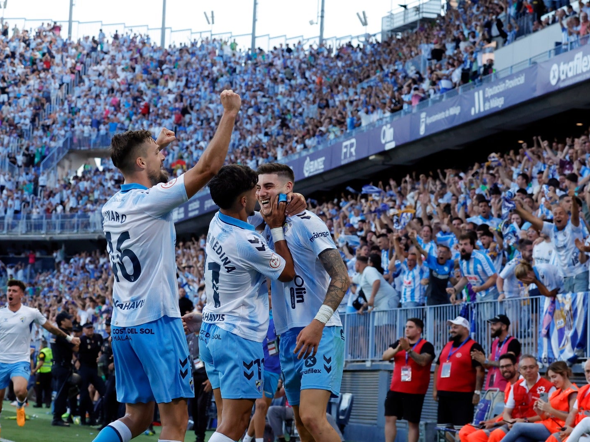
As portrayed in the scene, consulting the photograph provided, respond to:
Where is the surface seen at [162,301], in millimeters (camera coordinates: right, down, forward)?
(-836, 508, 5476)

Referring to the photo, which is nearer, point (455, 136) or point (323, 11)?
point (455, 136)

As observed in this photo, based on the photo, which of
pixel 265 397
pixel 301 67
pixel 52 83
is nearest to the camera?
pixel 265 397

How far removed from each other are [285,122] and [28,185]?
17.0 m

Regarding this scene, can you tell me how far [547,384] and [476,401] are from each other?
51.1 inches

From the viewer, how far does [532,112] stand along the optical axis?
22001mm

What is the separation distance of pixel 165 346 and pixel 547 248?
7.84m

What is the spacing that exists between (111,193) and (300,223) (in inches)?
1424

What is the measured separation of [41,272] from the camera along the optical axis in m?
45.3

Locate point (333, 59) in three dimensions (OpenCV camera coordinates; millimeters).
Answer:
(1725, -7206, 38875)

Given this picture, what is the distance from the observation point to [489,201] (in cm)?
1731

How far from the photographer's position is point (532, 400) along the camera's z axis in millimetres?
10282

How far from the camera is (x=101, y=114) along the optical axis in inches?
1836

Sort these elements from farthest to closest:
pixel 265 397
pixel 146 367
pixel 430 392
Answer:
pixel 430 392 → pixel 265 397 → pixel 146 367

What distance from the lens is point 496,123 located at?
23236mm

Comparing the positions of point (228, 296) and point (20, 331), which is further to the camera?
point (20, 331)

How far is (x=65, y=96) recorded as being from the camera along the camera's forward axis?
160ft

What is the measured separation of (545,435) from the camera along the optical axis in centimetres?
984

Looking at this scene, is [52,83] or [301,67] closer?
[301,67]

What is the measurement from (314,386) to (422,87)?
831 inches

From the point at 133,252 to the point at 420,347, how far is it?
7.54m

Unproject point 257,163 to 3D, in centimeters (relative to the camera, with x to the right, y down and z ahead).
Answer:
(-143, -222, 3328)

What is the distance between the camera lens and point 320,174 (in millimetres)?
30375
